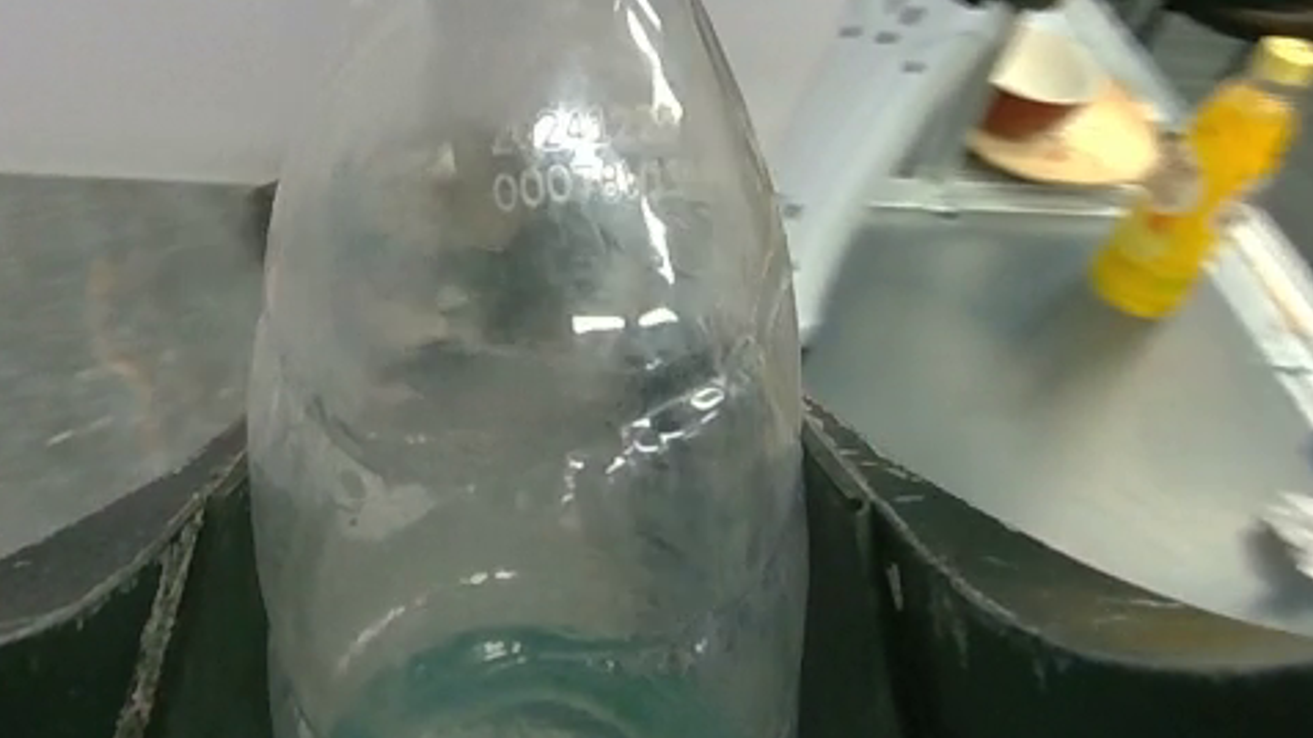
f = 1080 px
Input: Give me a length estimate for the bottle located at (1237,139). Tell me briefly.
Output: 8.4in, roughly.
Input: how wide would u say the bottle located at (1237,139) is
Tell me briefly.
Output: 2.4in wide.
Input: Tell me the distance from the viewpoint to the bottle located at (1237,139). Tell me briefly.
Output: Somewhere near 27.6in.
